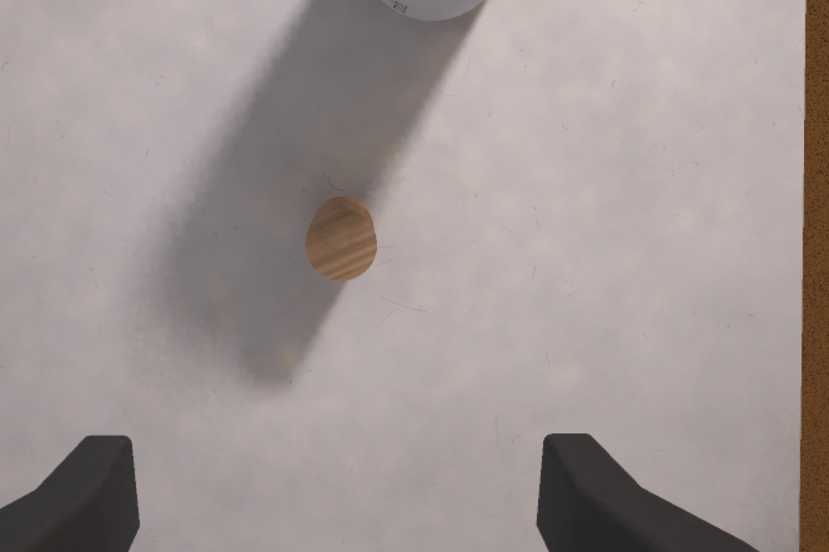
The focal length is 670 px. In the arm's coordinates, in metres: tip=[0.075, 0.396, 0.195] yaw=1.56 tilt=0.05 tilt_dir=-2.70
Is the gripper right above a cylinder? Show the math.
Cylinder: at (341, 239)
Where the gripper would land: (344, 277)
Error right in the image ≈ -0.001 m
Error up in the image ≈ 0.016 m
Image right, in the arm's axes = (cos(yaw), sin(yaw)) = (cos(1.56), sin(1.56)) = (0.011, 1.000)
Image up, in the arm's axes = (-sin(yaw), cos(yaw)) = (-1.000, 0.011)
Move = error right × image right + error up × image up = -0.001 × (0.011, 1.000) + 0.016 × (-1.000, 0.011) = (-0.016, -0.001) m
Goal = tip + move = (0.075, 0.396) + (-0.016, -0.001) = (0.059, 0.395) m
Distance to move = √((-0.016)² + (-0.001)²) = 0.016 m
Lined up (within 0.02 m)? 0.016 < 0.02, so yes
